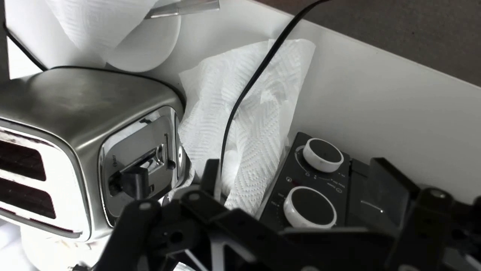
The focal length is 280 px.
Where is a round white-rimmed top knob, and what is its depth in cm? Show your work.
Pixel: (311, 207)
Opposite edges: (283, 206), (334, 208)
Apparent size = sqrt((334 - 283)**2 + (208 - 206)**2) = 51 px
Real size ~ 4.4 cm
Distance = focal length * real size / apparent size = 280 * 4.4 / 51 = 24.2 cm
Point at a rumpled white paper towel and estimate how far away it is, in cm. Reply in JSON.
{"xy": [263, 128], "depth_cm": 31.6}
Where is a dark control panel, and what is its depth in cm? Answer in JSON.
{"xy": [318, 179], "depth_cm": 28.1}
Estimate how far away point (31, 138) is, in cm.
26.2
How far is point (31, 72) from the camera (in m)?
0.484
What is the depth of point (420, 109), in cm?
31.7
